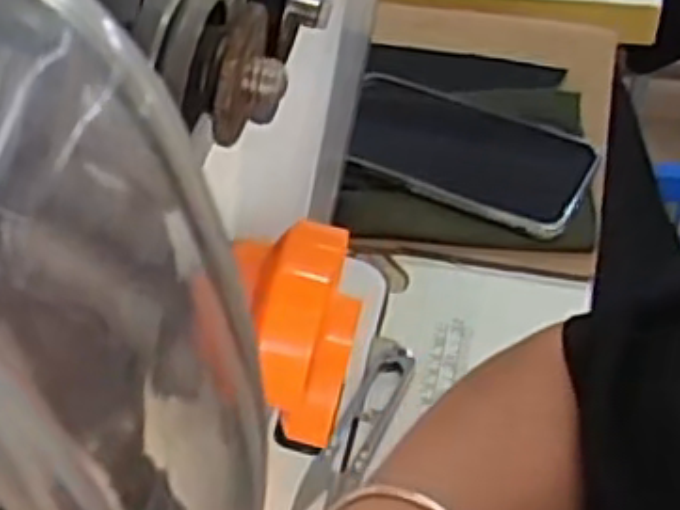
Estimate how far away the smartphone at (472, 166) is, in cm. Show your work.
Edges: (355, 120), (583, 196)
Physical span across the view ≈ 14.8 cm
Apparent span = √((583 − 355)² + (196 − 120)²) = 240 px
Focal length ≈ 1060 px
Depth = focal length × physical span / apparent span = 1060 × 14.8 / 240 = 65.4 cm
